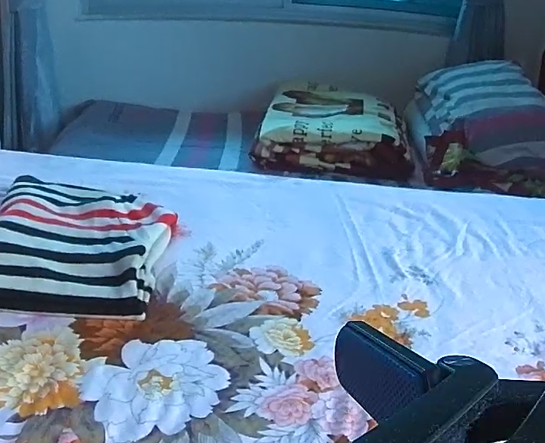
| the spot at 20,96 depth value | 2.085 meters |
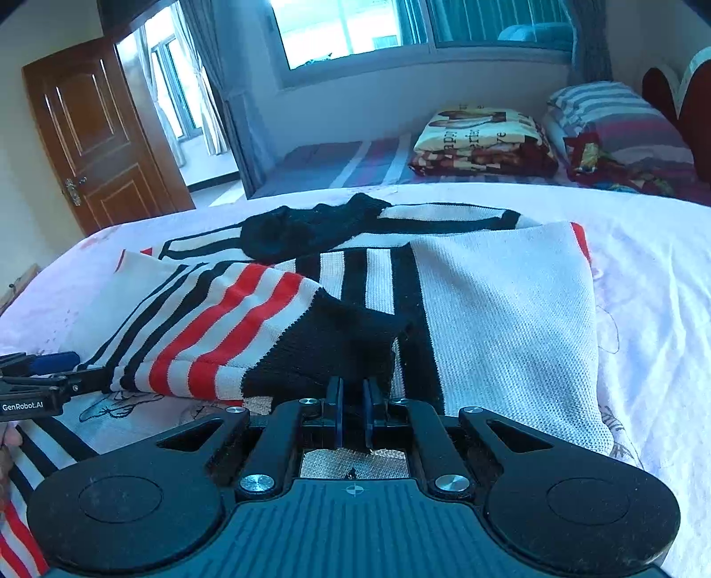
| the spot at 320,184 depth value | 1.199 meters |
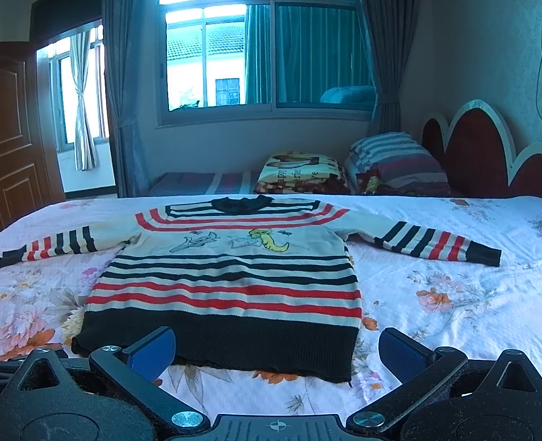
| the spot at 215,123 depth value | 2.106 meters |
